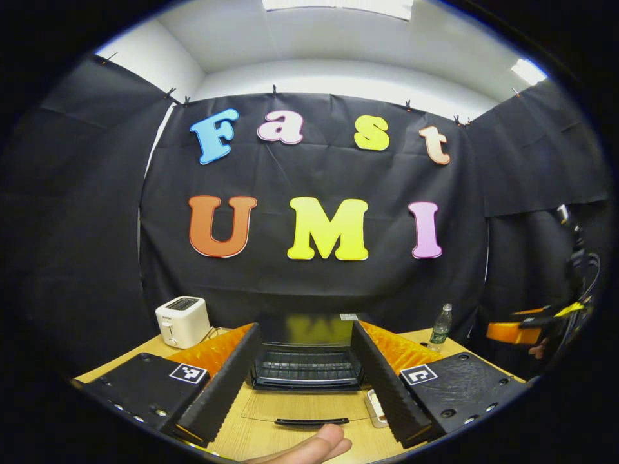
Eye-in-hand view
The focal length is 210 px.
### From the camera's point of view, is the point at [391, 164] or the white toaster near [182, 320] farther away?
the point at [391, 164]

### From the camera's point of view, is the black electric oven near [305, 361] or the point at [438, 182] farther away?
the point at [438, 182]

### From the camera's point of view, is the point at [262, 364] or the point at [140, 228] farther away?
the point at [140, 228]

